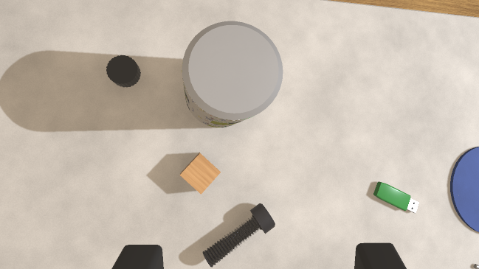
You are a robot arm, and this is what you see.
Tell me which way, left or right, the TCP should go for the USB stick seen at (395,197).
right
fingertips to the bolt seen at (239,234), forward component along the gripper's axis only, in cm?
16.9 cm
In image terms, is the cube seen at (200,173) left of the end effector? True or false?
true
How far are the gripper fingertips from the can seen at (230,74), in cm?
12.6 cm
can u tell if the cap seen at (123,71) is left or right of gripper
left
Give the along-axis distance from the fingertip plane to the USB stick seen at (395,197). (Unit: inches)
8.5 in
